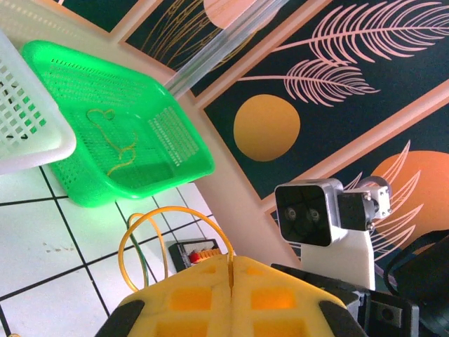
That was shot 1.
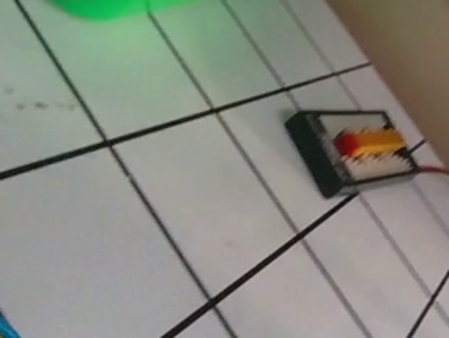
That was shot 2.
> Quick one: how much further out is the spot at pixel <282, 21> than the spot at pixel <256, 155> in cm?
About 14.2 centimeters.
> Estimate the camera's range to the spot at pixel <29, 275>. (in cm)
About 27.1 centimeters.
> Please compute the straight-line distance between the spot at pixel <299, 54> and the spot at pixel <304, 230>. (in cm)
About 19.8 centimeters.
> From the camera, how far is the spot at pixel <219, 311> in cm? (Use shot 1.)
About 6.0 centimeters.
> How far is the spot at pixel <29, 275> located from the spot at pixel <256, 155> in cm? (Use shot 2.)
About 19.1 centimeters.
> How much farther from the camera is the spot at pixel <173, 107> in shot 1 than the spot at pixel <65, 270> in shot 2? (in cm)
38.8 centimeters.
